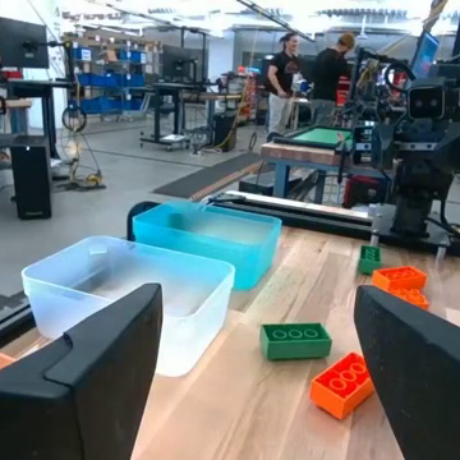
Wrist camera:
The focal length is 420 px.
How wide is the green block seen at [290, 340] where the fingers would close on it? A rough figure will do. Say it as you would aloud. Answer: Three centimetres.
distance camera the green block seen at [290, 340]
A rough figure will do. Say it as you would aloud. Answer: Thirty-nine centimetres.
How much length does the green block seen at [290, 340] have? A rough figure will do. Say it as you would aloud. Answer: Seven centimetres.
